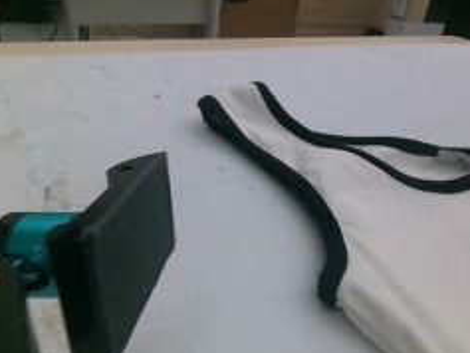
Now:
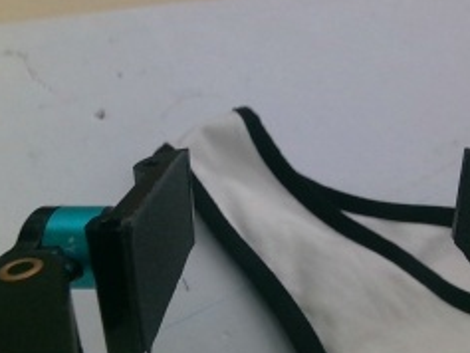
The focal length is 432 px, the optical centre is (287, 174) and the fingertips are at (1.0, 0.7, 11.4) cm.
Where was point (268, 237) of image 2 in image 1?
[275, 145]
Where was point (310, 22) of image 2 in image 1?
[301, 62]
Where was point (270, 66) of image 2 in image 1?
[274, 75]
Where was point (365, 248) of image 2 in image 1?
[340, 150]
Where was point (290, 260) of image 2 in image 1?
[290, 155]
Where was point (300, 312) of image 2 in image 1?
[297, 170]
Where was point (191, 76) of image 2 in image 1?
[218, 79]
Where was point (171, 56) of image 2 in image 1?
[203, 71]
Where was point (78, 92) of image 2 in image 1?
[140, 85]
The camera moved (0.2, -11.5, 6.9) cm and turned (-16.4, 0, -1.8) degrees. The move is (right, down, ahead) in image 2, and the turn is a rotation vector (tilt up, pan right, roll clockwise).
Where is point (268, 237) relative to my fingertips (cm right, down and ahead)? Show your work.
Same point in image 1: (275, 145)
Lens distortion: small
Without the rotation = (275, 145) rotated by (16.4, 0, 1.8) degrees = (277, 14)
Shift in y = 14 − 237 = -223 px
Pixels from centre = 14 − 174 = -160 px
Depth = (focal length × move down − pixels from centre × move ahead) ÷ shift = (432 × (-11.5) − (-160) × 6.9) ÷ (-223) = (-4968 − (-1104)) ÷ (-223) = -3864 ÷ (-223) = 17.3 cm
Right of the camera = (x − centre x) × depth ÷ focal length = (268 − 287) × 17.3 ÷ 432 = -0.8 cm
Down from the camera = (y − centre y) × depth ÷ focal length = (237 − 174) × 17.3 ÷ 432 = 2.5 cm
Offset = (right, down, depth) − fingertips = (-0.8, 2.5, 17.3) − (1.0, 0.7, 11.4) = (-1.8, 1.8, 5.9) cm
Would the fingertips close on that exact spot? no
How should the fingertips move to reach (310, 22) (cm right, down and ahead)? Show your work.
Same point in image 1: (301, 62)
Lens distortion: small
Without the rotation = (301, 62) rotated by (16.4, 0, 1.8) degrees = (309, -84)
Shift in y = -84 − 22 = -106 px
Pixels from centre = -84 − 174 = -258 px
Depth = (focal length × move down − pixels from centre × move ahead) ÷ shift = (432 × (-11.5) − (-258) × 6.9) ÷ (-106) = (-4968 − (-1780.2)) ÷ (-106) = -3187.8 ÷ (-106) = 30.1 cm
Right of the camera = (x − centre x) × depth ÷ focal length = (310 − 287) × 30.1 ÷ 432 = 1.6 cm
Down from the camera = (y − centre y) × depth ÷ focal length = (22 − 174) × 30.1 ÷ 432 = -10.6 cm
Offset = (right, down, depth) − fingertips = (1.6, -10.6, 30.1) − (1.0, 0.7, 11.4) = (0.6, -11.3, 18.7) cm
Would the fingertips close on that exact spot? no
